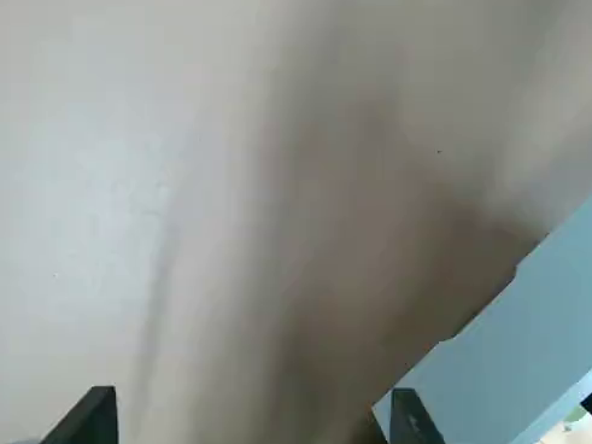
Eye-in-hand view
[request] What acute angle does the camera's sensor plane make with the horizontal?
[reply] about 16 degrees
